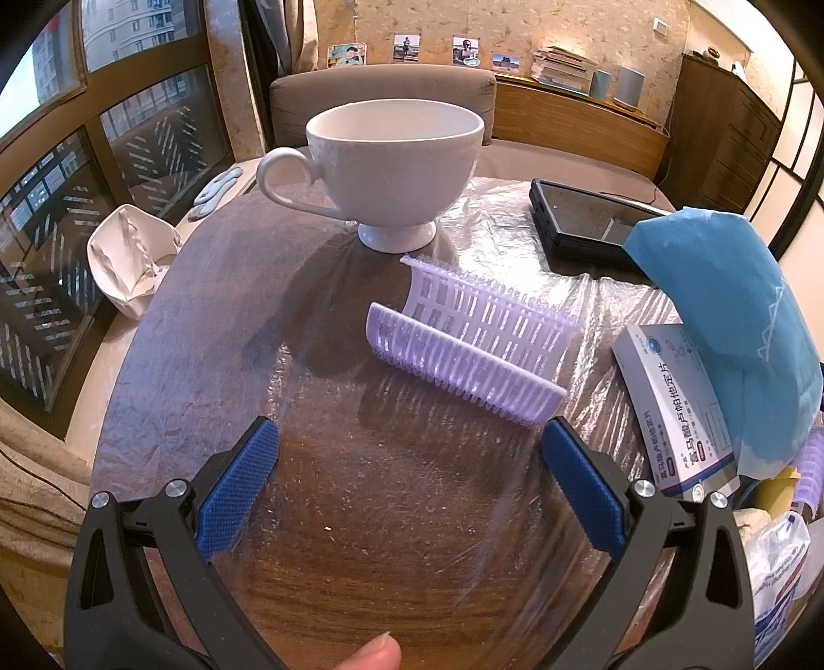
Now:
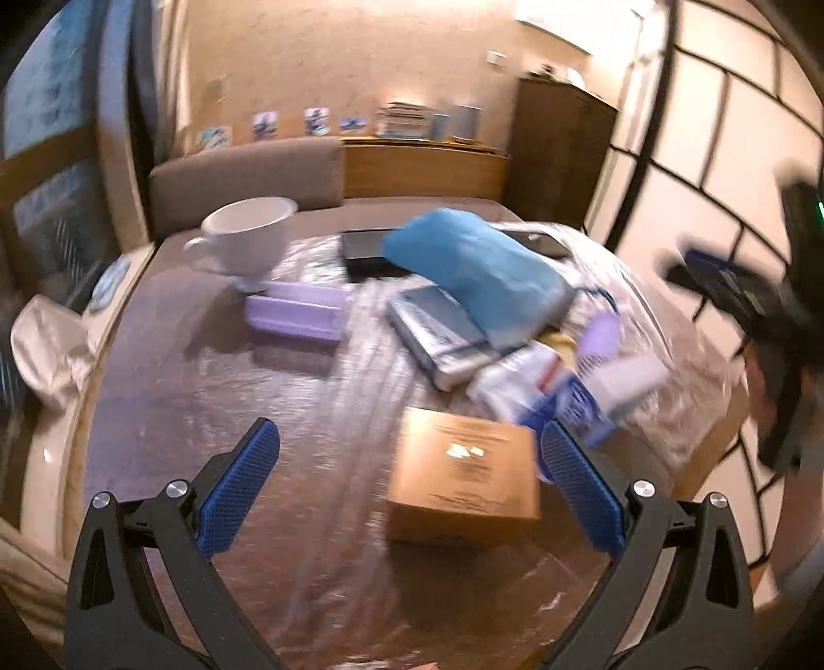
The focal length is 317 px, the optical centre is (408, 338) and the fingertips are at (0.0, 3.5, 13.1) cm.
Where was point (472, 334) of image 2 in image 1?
[723, 443]
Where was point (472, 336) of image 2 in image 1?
[722, 448]
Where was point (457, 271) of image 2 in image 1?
[751, 339]
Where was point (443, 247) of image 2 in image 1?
[742, 290]
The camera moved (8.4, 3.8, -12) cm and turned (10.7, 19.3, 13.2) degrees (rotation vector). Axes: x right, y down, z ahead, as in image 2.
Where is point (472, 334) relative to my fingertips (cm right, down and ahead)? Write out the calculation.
Same point in image 1: (723, 443)
Lens distortion: too large to triangulate
Depth ≈ 23.2 cm
Right of the camera = (x - centre x) × depth / focal length = (472 - 408) × 23.2 / 317 = 4.7 cm
Down from the camera = (y - centre y) × depth / focal length = (334 - 338) × 23.2 / 317 = -0.3 cm
Offset = (right, down, depth) - fingertips = (4.7, -0.3, 23.2) - (0.0, 3.5, 13.1) = (4.7, -3.8, 10.1) cm
Between the fingers? no
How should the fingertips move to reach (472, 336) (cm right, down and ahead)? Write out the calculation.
Same point in image 1: (722, 448)
Lens distortion: too large to triangulate
Depth ≈ 23.1 cm
Right of the camera = (x - centre x) × depth / focal length = (472 - 408) × 23.1 / 317 = 4.7 cm
Down from the camera = (y - centre y) × depth / focal length = (336 - 338) × 23.1 / 317 = -0.1 cm
Offset = (right, down, depth) - fingertips = (4.7, -0.1, 23.1) - (0.0, 3.5, 13.1) = (4.7, -3.6, 10.0) cm
Between the fingers? no
